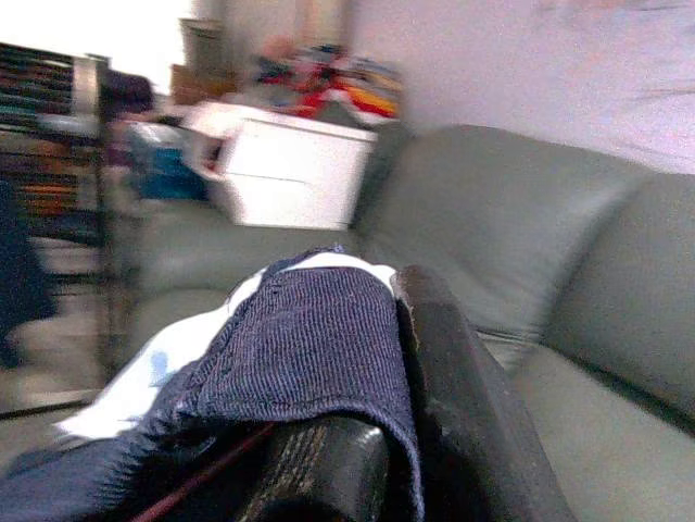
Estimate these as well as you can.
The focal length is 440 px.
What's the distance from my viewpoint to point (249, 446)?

6.1 cm.

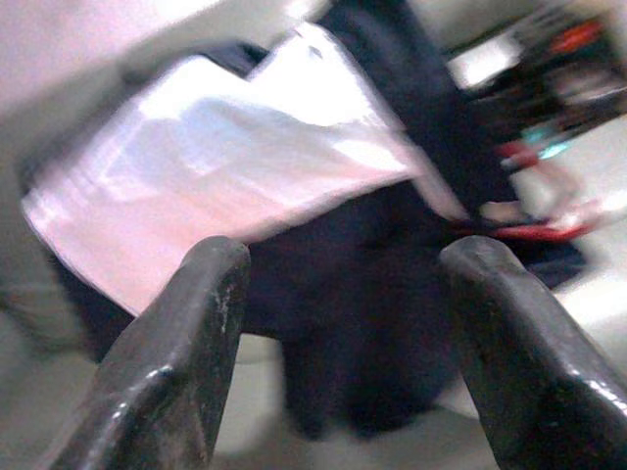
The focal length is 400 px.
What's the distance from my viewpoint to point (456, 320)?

9.2 cm.

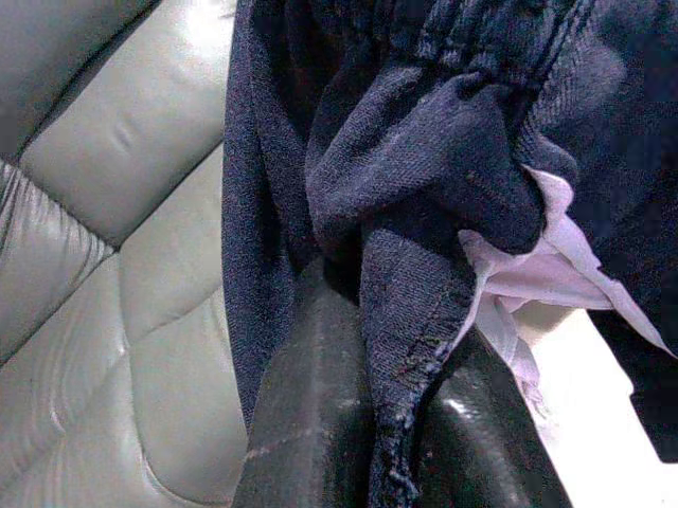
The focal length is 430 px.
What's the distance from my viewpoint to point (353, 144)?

6.7 cm.

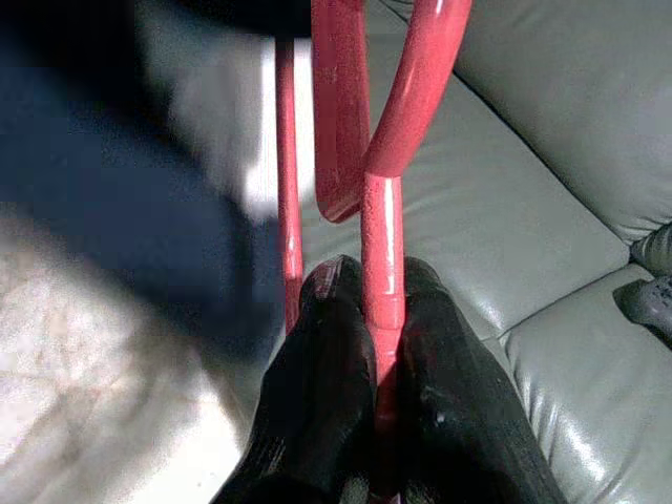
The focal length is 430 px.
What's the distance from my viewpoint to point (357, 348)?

6.3 cm.

